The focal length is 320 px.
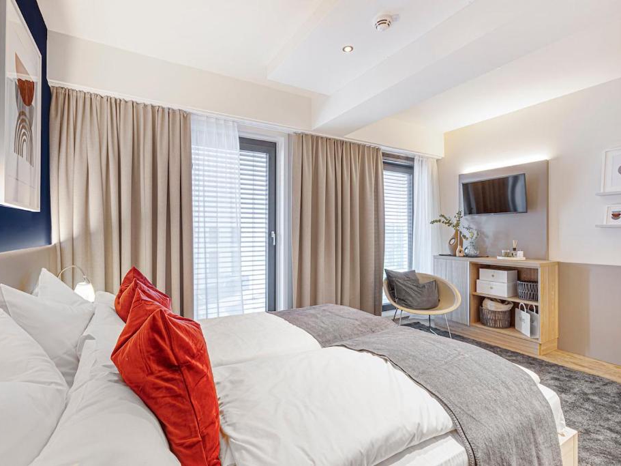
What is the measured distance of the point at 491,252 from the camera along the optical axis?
161 inches

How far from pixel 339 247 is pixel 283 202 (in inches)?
32.7

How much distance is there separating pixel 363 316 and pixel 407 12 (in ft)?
6.37

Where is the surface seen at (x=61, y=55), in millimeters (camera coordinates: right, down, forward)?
(-1863, -1323, 2320)

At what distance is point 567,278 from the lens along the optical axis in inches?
136

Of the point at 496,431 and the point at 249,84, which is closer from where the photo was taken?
the point at 496,431

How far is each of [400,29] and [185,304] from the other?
2713 millimetres

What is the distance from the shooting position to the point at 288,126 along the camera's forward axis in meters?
3.38

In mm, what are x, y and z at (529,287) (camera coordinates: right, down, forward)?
(2288, 568, 3417)

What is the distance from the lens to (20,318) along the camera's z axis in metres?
1.06

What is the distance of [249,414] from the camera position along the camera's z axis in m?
1.01

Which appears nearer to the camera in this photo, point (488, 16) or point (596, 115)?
point (488, 16)

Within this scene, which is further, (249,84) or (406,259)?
(406,259)

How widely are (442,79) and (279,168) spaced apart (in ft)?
5.88

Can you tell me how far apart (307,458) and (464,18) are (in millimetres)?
2409

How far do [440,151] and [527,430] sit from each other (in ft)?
13.4

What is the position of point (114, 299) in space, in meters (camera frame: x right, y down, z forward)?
(-1.13, 0.38, 1.79)

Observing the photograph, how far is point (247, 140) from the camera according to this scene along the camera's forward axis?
339 centimetres

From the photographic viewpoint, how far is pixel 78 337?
1215 millimetres

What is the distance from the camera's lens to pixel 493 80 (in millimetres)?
3099

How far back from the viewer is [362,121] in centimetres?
328

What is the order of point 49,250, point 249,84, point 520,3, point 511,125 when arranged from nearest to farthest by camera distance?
point 520,3
point 49,250
point 249,84
point 511,125

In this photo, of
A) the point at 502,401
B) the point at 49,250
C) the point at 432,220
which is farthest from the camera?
the point at 432,220
